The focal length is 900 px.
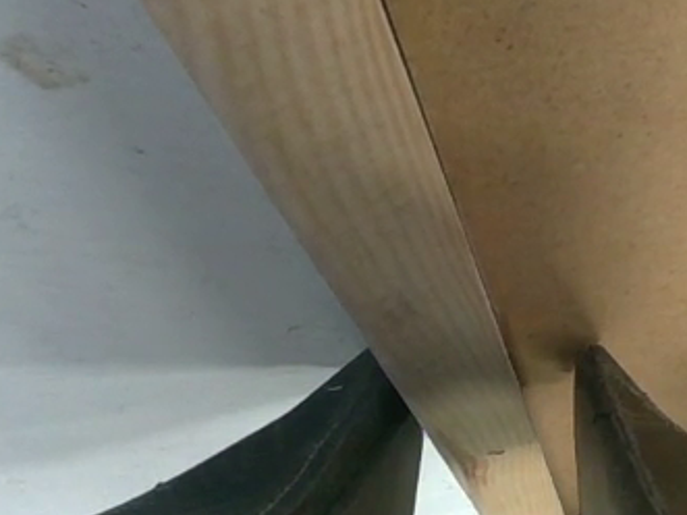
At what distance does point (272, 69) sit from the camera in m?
0.087

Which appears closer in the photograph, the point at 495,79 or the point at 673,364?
the point at 495,79

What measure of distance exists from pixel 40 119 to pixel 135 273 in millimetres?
28

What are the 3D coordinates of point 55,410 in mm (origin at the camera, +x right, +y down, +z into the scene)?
(-41, 22, 141)

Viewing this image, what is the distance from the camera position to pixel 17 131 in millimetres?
97

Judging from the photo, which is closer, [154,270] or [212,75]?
[212,75]

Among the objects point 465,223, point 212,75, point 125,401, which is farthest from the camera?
point 125,401

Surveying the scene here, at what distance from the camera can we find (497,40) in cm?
9.6

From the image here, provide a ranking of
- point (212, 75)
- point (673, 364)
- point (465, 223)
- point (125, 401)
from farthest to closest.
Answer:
point (673, 364), point (125, 401), point (465, 223), point (212, 75)

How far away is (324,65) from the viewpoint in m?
0.088

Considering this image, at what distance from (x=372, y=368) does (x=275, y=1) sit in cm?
6.0

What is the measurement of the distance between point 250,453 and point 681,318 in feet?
0.296

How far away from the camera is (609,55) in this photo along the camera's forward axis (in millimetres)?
101

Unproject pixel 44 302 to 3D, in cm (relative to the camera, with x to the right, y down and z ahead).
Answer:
(-3.6, 0.6, 12.0)

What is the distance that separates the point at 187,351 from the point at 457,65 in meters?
0.062

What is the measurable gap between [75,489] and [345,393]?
6.8 centimetres

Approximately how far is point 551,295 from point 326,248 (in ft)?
0.154

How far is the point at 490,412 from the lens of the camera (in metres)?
0.146

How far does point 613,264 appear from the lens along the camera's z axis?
0.135 metres

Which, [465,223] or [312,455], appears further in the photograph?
[465,223]

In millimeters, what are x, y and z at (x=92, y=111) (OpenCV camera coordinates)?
(-24, -15, 96)

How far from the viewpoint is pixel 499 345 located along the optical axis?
0.434 feet

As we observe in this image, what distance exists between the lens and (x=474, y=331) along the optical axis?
0.415 ft
